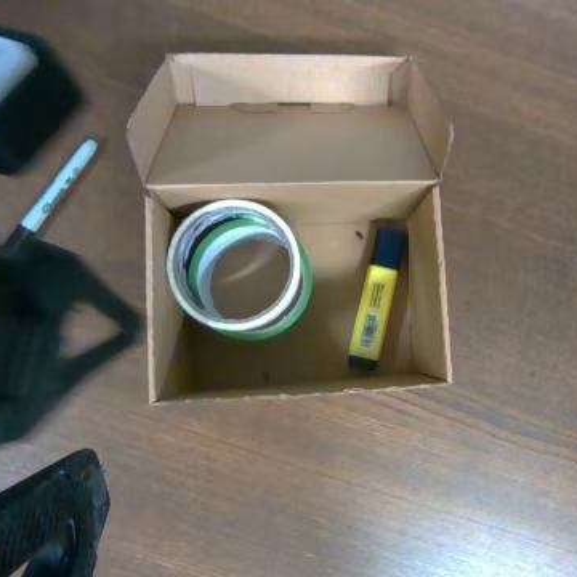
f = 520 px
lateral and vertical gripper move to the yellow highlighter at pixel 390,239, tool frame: Right by 2.1 centimetres, then down by 7.3 centimetres.
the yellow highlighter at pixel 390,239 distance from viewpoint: 43.4 centimetres.
